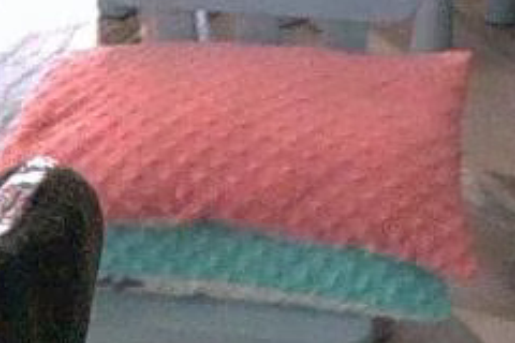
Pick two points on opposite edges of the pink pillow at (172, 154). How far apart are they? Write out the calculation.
Real size ≈ 40.3 cm
Edges: (1, 148), (460, 165)
Size in the image = √((460 − 1)² + (165 − 148)²) = 459 px
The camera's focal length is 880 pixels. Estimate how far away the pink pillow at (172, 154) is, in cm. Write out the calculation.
Distance from the camera = focal length × real size / size in the image = 880 × 40.3 / 459 = 77.3 cm
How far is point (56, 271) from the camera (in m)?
0.09
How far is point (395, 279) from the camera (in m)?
0.76
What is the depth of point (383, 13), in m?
0.90
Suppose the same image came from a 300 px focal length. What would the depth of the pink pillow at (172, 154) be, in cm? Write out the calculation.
Distance from the camera = focal length × real size / size in the image = 300 × 40.3 / 459 = 26.3 cm
